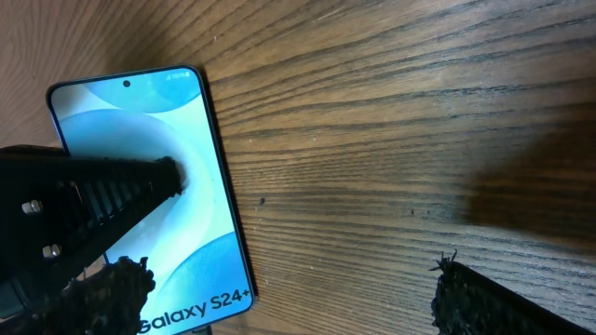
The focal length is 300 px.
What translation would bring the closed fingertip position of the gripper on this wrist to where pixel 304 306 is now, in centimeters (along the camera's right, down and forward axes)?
(0.5, 4.8, 8.3)

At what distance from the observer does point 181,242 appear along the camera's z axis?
0.603ft

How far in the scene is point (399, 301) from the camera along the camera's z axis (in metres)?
0.137

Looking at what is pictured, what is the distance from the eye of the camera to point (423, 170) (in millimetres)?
114

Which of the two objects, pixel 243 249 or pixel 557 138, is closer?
pixel 557 138

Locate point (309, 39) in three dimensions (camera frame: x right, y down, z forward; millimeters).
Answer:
(6, -53, 126)

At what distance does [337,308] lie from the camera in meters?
0.162

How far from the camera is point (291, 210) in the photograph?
0.528 feet

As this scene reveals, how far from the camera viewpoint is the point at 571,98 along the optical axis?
84mm

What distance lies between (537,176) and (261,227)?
0.435 ft

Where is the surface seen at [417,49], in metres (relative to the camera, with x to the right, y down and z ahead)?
(0.042, -0.040, 0.103)

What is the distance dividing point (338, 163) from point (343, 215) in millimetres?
25

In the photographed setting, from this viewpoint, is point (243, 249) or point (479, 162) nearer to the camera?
point (479, 162)

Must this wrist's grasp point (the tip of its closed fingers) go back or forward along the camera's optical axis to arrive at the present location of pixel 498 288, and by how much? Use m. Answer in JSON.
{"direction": "back", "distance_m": 0.022}

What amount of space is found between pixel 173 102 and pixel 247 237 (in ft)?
0.299

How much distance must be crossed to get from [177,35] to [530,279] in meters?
0.201

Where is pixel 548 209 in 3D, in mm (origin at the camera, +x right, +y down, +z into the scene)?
(80, 14, 95)

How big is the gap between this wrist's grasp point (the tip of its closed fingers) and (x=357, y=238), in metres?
0.055

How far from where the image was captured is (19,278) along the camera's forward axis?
4.84 inches

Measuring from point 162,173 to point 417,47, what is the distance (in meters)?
0.137

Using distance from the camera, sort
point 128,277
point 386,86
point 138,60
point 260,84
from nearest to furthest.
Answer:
point 128,277
point 386,86
point 260,84
point 138,60

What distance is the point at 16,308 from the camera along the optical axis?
0.124 m

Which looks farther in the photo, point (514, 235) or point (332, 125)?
point (332, 125)

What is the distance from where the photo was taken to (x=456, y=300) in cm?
8.5

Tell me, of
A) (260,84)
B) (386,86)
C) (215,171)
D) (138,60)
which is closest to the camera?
(386,86)

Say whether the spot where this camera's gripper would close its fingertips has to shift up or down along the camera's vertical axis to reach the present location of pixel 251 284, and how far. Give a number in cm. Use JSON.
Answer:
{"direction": "down", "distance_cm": 4.2}

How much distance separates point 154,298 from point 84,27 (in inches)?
8.35
